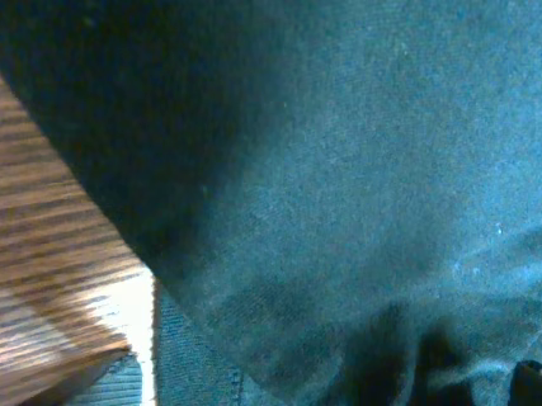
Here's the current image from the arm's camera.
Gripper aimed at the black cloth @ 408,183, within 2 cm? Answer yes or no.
No
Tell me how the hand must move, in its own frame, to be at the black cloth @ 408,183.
2.0 cm right, 3.9 cm up, 2.2 cm forward
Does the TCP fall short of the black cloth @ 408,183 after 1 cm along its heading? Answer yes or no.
Yes
